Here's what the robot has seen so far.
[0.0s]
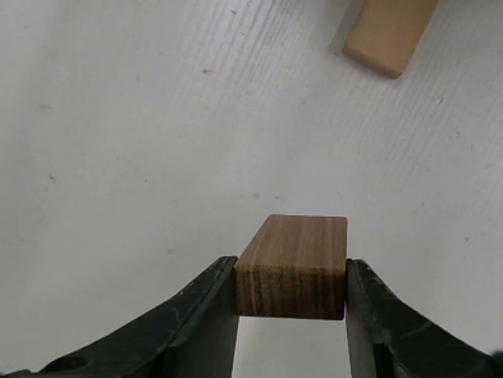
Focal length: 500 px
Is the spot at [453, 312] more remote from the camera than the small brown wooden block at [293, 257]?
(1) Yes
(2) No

(1)

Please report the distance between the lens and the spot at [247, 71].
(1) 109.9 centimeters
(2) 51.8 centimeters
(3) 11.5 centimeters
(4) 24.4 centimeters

(4)

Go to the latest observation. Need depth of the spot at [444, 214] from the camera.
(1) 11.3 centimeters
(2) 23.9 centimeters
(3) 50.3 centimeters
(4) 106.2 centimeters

(2)

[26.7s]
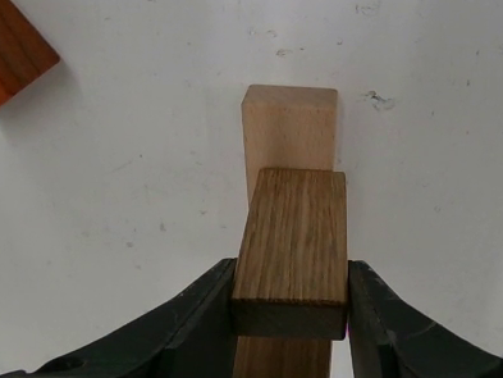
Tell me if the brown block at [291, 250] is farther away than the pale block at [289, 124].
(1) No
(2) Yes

(1)

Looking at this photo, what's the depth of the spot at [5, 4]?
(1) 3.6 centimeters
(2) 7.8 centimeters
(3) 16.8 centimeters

(3)

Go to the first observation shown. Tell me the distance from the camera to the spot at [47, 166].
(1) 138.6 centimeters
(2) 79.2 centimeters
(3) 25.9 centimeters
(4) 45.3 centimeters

(3)

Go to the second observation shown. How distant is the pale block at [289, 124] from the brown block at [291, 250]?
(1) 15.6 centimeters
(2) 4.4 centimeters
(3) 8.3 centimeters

(2)

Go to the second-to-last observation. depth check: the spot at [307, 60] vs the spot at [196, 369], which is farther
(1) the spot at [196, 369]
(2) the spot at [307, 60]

(2)

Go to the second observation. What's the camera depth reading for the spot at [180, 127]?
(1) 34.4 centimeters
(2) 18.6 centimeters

(2)

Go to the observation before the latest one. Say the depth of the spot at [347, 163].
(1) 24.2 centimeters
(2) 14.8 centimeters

(1)

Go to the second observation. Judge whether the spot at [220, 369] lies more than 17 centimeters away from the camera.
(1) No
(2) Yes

(1)

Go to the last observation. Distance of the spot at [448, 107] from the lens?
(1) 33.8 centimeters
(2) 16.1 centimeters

(2)

